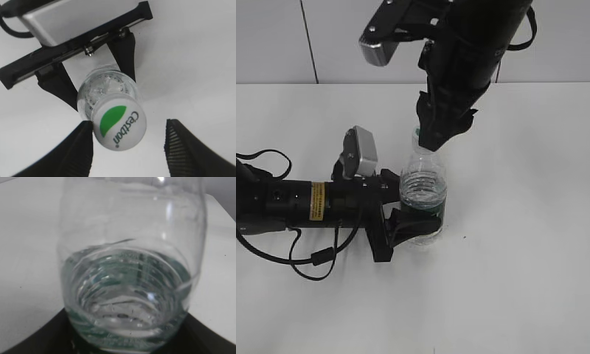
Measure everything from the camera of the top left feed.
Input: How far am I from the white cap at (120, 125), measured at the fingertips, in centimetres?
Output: ~1.3 centimetres.
